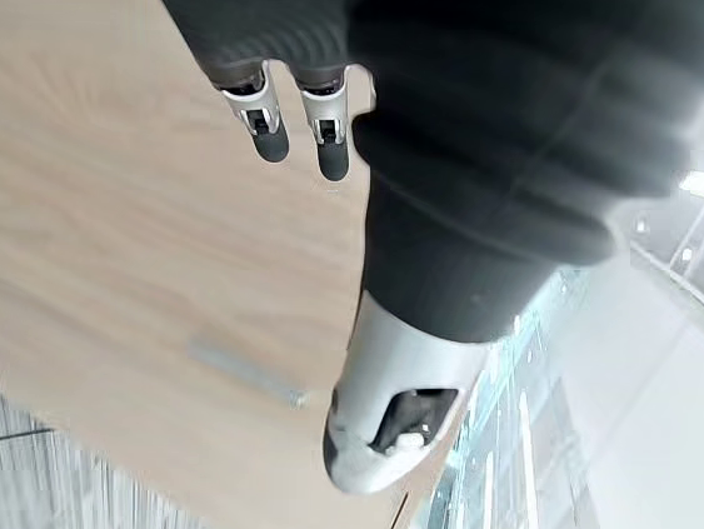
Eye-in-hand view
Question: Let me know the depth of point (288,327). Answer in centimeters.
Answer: 47.5 cm

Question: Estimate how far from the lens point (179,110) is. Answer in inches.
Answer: 16.8 in

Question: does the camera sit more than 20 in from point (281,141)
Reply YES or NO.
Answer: NO

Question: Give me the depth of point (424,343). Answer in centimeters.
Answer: 8.0 cm

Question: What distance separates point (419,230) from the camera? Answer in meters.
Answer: 0.073 m

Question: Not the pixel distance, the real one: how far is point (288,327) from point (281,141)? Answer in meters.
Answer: 0.299 m

